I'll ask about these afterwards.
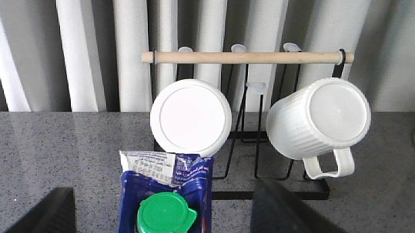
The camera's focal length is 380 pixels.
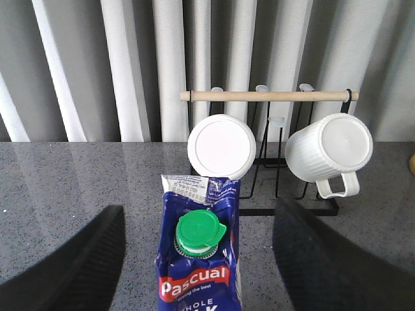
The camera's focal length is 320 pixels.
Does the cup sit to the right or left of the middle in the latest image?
Right.
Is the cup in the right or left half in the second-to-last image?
Right.
